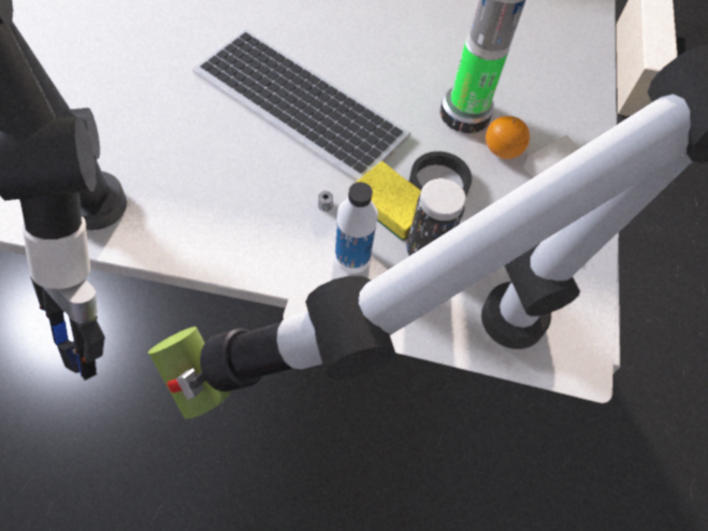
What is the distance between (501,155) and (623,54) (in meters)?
1.490

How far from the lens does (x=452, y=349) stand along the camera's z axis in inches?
35.25

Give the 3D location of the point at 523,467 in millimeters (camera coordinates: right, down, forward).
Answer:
(406, 482, 1591)

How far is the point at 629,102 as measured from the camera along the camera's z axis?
6.996ft

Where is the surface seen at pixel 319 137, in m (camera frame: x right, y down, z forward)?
(-0.054, -0.202, 1.046)

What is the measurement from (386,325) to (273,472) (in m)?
1.060

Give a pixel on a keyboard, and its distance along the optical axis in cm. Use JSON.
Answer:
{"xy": [302, 104], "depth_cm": 107.3}

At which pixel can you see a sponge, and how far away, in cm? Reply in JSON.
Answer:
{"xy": [392, 199], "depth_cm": 97.5}

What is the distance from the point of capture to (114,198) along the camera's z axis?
940 mm

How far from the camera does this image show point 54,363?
5.392 feet

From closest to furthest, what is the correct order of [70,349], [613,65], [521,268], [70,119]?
[70,119] < [70,349] < [521,268] < [613,65]

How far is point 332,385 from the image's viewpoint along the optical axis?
1.662m

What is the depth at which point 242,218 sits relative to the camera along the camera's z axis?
97.8 centimetres

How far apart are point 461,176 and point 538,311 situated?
30.5cm

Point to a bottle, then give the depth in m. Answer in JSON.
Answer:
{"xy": [356, 229], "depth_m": 0.846}

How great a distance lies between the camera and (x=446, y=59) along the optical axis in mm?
1171

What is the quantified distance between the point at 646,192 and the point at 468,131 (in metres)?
0.472

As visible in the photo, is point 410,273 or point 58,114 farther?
point 58,114

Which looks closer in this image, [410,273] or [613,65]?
[410,273]

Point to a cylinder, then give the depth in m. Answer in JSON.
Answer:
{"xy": [181, 361], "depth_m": 0.728}

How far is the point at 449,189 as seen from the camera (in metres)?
0.860
